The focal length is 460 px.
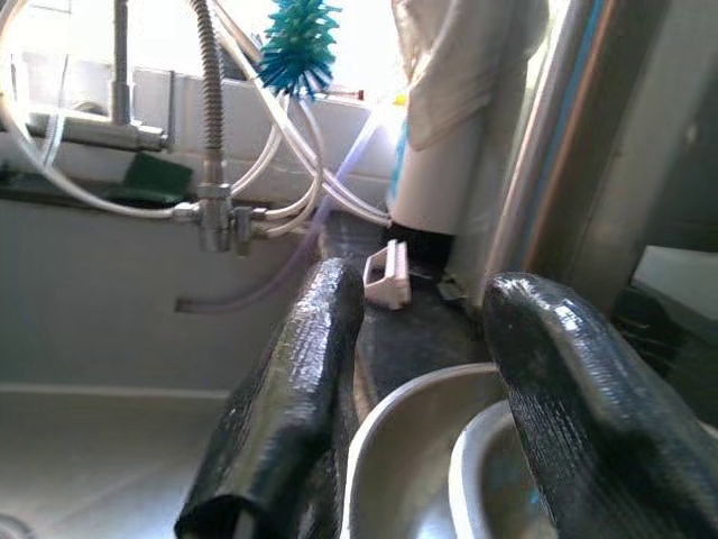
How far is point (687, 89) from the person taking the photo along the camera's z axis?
27.5cm

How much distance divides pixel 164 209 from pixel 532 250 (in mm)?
340

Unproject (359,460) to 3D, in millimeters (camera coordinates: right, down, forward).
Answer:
(0, 63, 143)

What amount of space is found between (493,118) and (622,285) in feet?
0.514

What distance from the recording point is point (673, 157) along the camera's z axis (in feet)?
0.955

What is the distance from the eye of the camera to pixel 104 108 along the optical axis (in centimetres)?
43.6

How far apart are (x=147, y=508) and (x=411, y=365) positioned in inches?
12.21

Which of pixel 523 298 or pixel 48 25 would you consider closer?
pixel 523 298

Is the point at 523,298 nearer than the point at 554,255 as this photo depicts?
Yes

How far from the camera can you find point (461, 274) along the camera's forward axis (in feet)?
1.163

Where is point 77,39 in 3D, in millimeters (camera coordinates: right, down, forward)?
(-258, -203, 415)

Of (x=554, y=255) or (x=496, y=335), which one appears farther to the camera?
(x=554, y=255)

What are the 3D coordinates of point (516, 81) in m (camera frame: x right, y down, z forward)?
(0.110, -0.126, 0.316)

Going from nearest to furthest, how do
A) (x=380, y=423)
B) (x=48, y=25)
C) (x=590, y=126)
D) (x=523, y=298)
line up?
(x=523, y=298), (x=380, y=423), (x=590, y=126), (x=48, y=25)

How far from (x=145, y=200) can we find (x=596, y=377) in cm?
45.5

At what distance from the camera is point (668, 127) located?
281 millimetres

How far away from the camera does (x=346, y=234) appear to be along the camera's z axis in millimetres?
456

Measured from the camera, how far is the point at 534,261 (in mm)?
306

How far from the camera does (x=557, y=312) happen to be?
0.072 metres

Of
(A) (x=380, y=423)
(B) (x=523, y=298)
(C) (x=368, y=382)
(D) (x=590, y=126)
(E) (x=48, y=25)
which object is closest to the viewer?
(B) (x=523, y=298)

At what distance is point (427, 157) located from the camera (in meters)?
0.385

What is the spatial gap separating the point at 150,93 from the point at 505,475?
0.446 metres

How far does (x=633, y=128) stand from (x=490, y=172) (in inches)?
3.67
